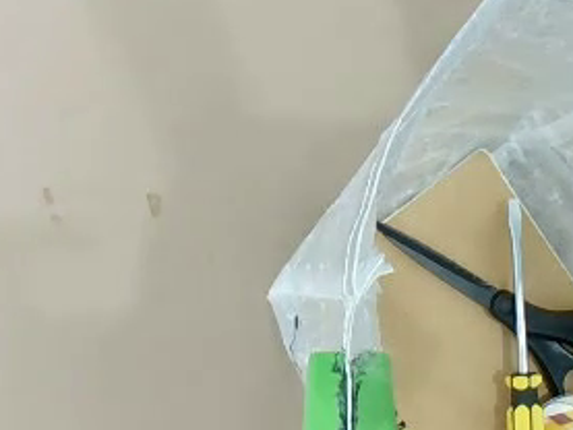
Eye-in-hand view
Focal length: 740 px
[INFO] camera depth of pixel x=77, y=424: 39.5 centimetres.
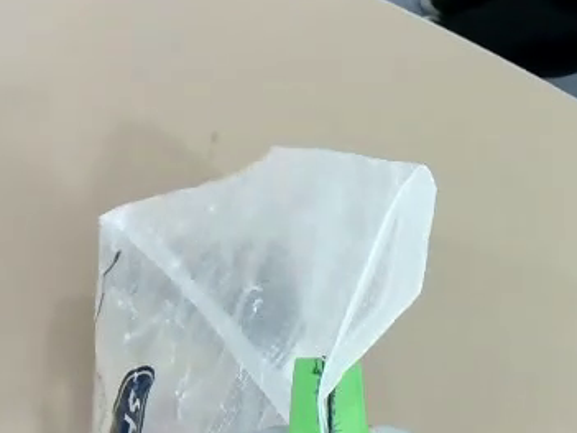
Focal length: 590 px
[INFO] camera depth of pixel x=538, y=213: 56.1 centimetres.
